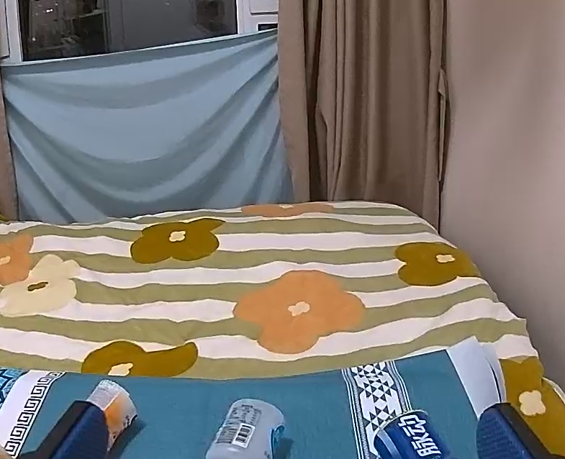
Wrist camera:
How far from the camera would you say the spot at pixel (180, 73) is? It's about 1.53 metres away.
What's the camera depth reading for the spot at pixel (45, 0)? The depth is 1.39 metres.
From where this photo was taken, how far away is the spot at pixel (243, 58)? Roughly 1.53 metres from the viewpoint.
how far away is the spot at pixel (254, 92) from the camera in this shot 1.59 metres or so.
What's nearer the camera in this picture, the spot at pixel (355, 31) or the spot at pixel (563, 19)? The spot at pixel (563, 19), by the look of it.
For the log: distance between the spot at pixel (563, 19) and the spot at pixel (243, 58)? Straight line: 1.09 metres.
What depth does the camera see the spot at pixel (77, 65) at? Roughly 1.45 metres.
